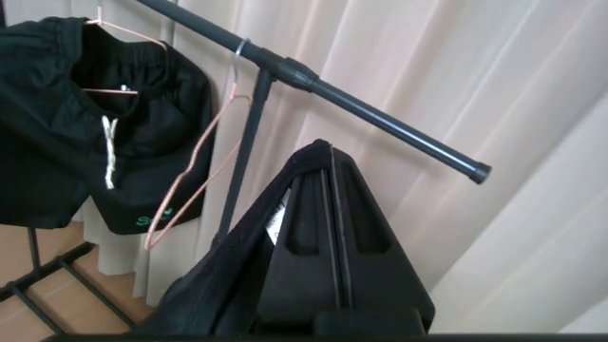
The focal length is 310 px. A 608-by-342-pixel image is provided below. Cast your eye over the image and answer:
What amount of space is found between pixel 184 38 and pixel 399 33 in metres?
0.451

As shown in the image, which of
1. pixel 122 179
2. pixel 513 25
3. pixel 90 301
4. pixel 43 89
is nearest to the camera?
pixel 513 25

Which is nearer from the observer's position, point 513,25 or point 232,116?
point 513,25

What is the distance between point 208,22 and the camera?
0.443 metres

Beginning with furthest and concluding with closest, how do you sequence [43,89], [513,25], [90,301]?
1. [90,301]
2. [43,89]
3. [513,25]

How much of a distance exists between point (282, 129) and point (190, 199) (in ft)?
1.038

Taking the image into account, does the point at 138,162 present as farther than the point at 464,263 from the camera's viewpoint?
Yes

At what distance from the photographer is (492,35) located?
423 millimetres

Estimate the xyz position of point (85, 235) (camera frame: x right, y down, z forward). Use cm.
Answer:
(-92.8, 26.5, 129.6)

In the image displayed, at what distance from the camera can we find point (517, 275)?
549 millimetres

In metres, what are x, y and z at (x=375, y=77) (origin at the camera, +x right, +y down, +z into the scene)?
(0.135, -0.180, 0.580)

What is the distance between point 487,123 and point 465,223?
0.186 meters

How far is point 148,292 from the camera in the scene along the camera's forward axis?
117.1 centimetres

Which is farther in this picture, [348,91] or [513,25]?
[348,91]

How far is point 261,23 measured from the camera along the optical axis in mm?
597

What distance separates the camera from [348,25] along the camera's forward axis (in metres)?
0.502

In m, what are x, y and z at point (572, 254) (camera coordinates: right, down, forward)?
(0.434, 0.131, 0.495)

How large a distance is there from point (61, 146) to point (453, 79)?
0.734 meters

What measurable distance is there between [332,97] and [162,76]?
1.455ft

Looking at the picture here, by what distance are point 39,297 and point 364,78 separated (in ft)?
4.529

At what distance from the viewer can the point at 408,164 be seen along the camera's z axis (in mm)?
561

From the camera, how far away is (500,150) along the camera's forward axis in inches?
20.14

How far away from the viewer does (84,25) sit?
52.8 centimetres
